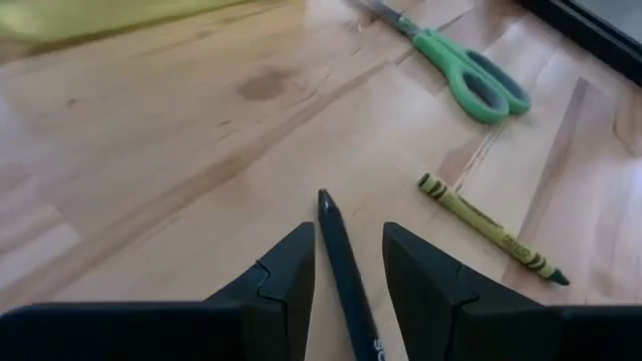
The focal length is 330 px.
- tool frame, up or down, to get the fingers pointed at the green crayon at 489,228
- Down.
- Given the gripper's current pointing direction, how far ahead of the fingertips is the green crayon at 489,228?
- About 5.8 cm.
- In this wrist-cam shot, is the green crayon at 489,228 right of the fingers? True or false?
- True.
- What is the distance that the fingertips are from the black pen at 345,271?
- About 2.8 cm.
